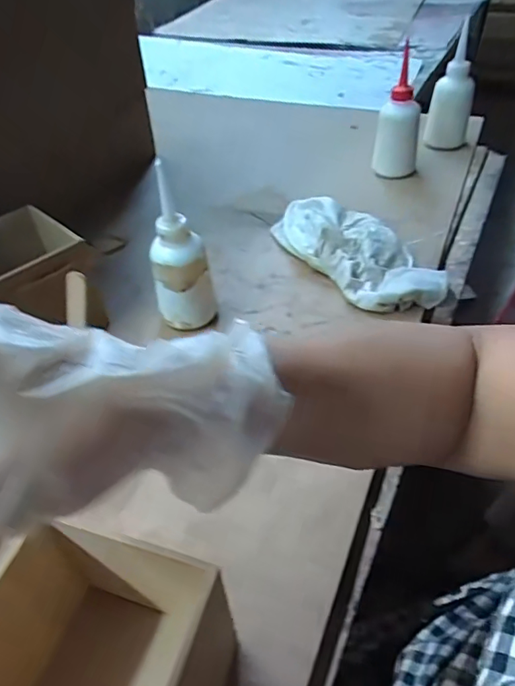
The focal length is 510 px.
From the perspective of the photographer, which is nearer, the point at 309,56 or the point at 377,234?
the point at 377,234

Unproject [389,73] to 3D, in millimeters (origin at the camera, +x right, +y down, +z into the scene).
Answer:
(362, -742, 1425)

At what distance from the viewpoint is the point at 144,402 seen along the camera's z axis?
0.152 metres

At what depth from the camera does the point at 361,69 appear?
1.382m

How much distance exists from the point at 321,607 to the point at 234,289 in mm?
352

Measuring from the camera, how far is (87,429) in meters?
0.141

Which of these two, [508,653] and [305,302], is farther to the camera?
[305,302]

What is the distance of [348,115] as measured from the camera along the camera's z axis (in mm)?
936

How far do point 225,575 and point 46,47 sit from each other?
0.682 m

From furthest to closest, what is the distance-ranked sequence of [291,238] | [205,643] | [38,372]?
[291,238]
[205,643]
[38,372]

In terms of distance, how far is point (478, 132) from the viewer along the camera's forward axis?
95.0 cm

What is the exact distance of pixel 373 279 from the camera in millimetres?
560

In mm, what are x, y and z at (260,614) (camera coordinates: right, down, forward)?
(2, 179, 330)

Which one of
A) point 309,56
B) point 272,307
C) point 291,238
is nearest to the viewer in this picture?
point 272,307

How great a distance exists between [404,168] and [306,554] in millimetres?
602

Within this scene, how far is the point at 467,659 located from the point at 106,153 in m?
0.774

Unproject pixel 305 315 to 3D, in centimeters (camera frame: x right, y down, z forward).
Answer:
(5.2, -3.0, 55.3)

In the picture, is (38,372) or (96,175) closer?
(38,372)

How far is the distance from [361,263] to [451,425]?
12.61 inches

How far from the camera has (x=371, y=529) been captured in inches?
15.15

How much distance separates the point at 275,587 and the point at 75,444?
253 millimetres

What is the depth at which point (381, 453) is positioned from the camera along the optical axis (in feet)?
0.888

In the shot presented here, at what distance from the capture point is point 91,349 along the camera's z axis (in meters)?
0.154
